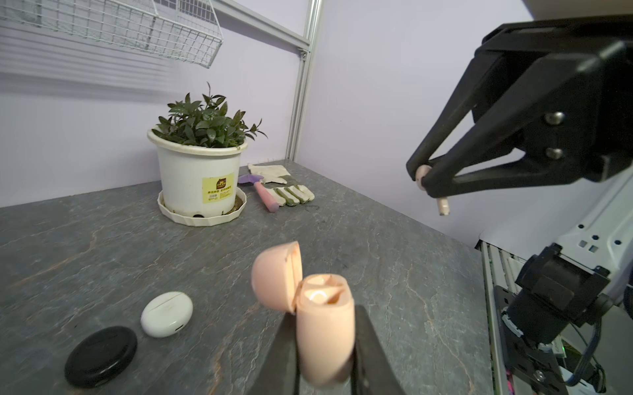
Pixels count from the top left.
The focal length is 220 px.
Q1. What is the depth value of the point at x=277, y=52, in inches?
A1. Somewhere near 28.7 inches.

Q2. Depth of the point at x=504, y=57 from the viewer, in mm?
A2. Around 119 millimeters.

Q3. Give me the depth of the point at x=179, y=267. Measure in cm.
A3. The point at x=179, y=267 sits about 33.1 centimeters away.

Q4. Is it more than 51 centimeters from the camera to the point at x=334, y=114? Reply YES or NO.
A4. YES

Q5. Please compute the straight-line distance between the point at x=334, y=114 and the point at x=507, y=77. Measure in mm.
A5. Roughly 729 millimeters in a straight line.

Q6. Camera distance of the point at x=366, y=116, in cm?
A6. Around 75.6 centimeters.

